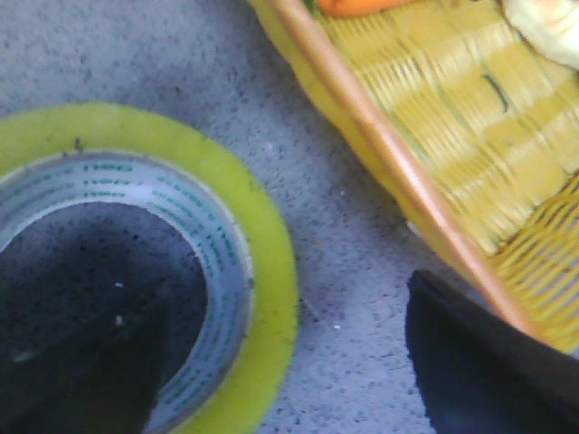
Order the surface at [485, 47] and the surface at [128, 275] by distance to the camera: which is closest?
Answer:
The surface at [128, 275]
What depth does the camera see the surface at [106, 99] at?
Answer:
17.9 cm
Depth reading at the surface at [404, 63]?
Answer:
24.3 cm
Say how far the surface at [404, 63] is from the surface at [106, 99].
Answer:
15.3 cm
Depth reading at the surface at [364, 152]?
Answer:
17.4 cm
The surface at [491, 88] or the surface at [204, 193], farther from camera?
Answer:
The surface at [491, 88]
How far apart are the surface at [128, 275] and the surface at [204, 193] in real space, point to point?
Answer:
4.5 cm
